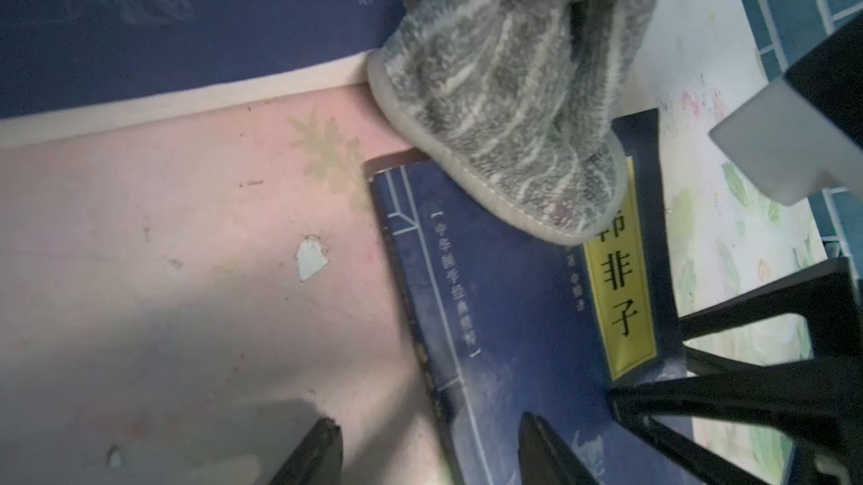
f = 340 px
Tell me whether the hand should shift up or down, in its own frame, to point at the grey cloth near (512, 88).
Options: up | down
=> up
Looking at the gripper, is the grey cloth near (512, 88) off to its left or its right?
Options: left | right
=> right
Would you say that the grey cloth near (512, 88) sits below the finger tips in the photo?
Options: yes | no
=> no
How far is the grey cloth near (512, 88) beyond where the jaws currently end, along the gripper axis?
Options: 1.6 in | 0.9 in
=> 1.6 in
